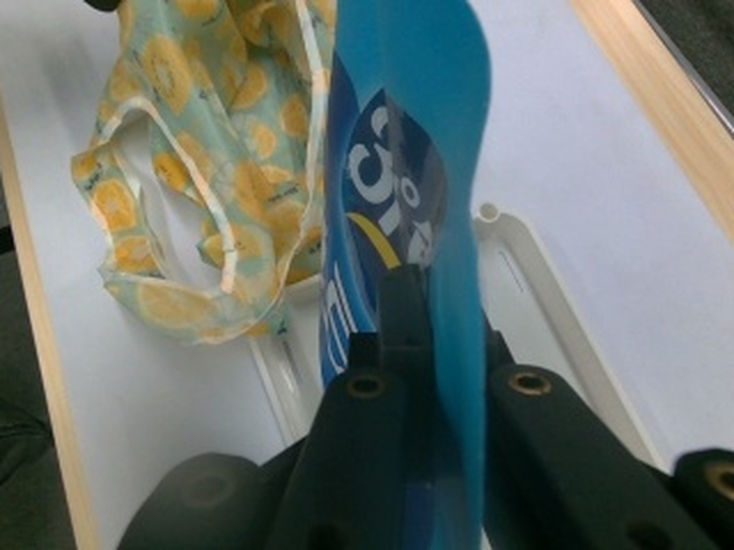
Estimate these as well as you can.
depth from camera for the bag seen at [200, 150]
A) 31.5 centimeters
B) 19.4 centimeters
A
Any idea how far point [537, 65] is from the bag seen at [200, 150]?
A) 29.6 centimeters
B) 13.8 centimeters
A
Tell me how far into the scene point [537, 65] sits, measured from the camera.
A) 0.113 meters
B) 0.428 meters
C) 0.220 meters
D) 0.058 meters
B
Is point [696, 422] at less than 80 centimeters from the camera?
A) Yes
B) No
A
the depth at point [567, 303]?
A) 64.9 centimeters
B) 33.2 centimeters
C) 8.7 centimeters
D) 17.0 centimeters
B
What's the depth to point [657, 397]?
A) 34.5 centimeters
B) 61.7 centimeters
A
